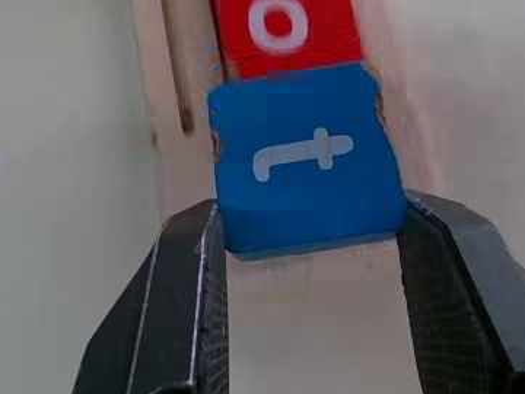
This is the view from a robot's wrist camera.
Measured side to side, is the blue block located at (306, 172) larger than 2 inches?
no

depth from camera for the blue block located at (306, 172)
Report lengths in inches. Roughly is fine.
4 inches

